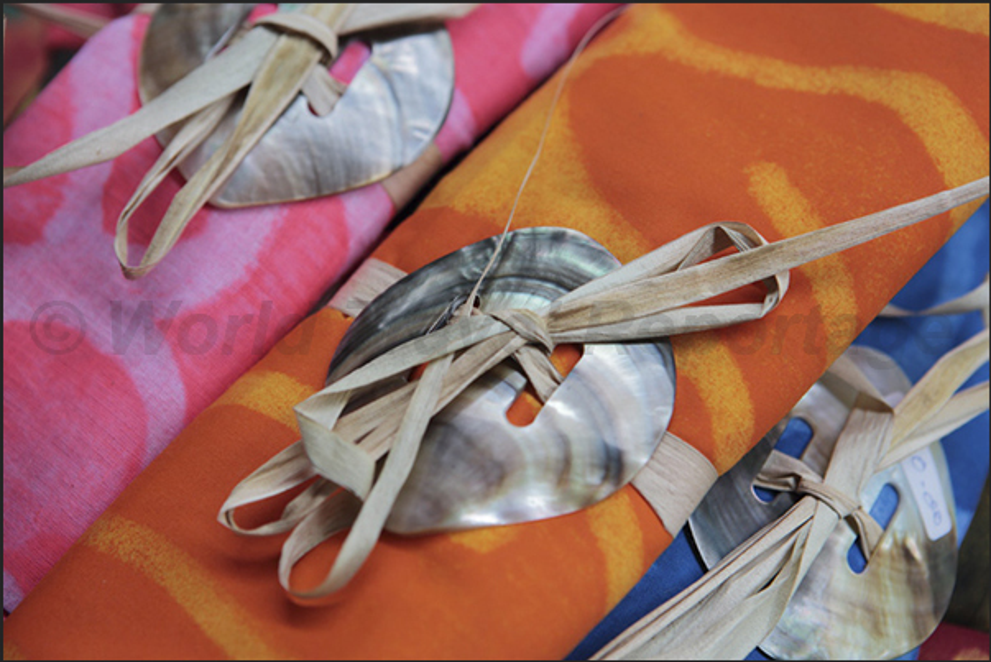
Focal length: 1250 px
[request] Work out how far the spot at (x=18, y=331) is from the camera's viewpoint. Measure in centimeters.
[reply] 33.9cm
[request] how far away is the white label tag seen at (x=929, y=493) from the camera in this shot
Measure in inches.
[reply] 13.7in
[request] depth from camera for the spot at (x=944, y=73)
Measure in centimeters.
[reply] 35.0cm
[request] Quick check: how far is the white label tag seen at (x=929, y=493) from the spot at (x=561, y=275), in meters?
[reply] 0.130m
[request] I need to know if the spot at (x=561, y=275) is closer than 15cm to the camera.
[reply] No
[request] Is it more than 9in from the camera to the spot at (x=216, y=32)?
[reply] Yes
